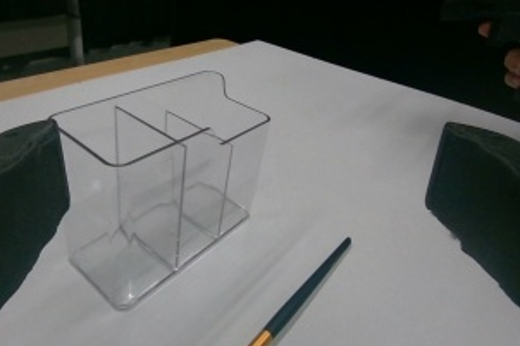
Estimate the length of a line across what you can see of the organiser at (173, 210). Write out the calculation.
True span ≈ 11.4 cm
Edge pixels: (141, 90), (190, 260)
Span in pixels = √((190 - 141)² + (260 - 90)²) = 177 px
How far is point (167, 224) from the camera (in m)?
0.207
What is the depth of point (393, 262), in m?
0.269
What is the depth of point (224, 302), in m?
0.225
